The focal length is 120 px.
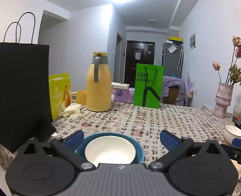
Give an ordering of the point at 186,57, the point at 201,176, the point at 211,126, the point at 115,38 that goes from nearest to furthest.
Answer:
the point at 201,176, the point at 211,126, the point at 186,57, the point at 115,38

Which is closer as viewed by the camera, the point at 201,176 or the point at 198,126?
the point at 201,176

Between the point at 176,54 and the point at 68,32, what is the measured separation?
10.673 ft

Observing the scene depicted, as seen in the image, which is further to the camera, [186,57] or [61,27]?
[61,27]

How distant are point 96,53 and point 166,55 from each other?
2.996 metres

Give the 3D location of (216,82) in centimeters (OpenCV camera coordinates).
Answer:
(130.1, -22.0, 123.5)

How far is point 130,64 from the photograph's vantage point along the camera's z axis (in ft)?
16.843

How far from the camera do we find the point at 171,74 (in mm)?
3120

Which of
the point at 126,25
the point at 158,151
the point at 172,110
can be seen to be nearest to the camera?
the point at 158,151

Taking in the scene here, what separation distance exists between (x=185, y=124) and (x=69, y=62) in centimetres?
340.7

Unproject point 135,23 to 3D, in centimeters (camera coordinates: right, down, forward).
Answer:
(57.3, -295.0, 404.3)

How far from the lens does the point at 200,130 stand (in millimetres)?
480

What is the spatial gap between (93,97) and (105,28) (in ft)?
9.231

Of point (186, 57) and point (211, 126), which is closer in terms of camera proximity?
point (211, 126)

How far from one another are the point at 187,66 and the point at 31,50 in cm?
307.6

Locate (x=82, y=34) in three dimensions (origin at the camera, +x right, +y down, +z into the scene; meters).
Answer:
(-1.078, -1.795, 2.913)

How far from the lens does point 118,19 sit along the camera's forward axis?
3.363m

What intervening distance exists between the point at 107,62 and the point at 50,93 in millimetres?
340

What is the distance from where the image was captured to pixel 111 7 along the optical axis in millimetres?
2586

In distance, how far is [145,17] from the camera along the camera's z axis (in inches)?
133.21

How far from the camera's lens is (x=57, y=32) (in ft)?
10.008

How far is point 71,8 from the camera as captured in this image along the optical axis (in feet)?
8.602

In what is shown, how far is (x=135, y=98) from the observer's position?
79.3 centimetres
